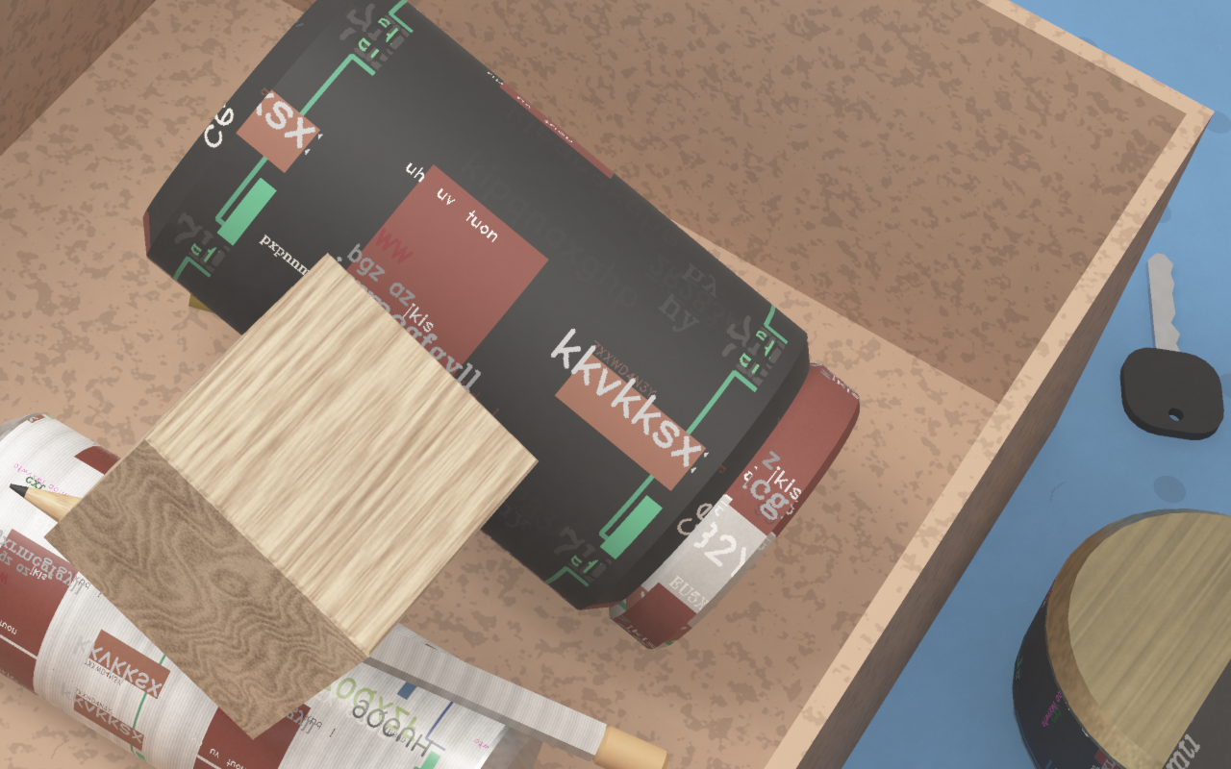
Prompt: Pixel [302, 650] — depth?
Response: 66.5cm

Prompt: Verify: the block at [293, 501] has smaller depth from the camera than the key at [1169, 373].
Response: yes

Prompt: What's the as-the-crow-flies distance from the jar at [517, 305] to pixel [414, 623]?
Response: 9.3cm

Prompt: i need the depth for the jar at [517, 305]
Response: 73.3cm

Prompt: Pixel [73, 594] is how far from the camera?
Response: 71.7cm

Prompt: In three-dimensional space, how far apart are the block at [293, 501] and the key at [1169, 373]?
Response: 30.5cm

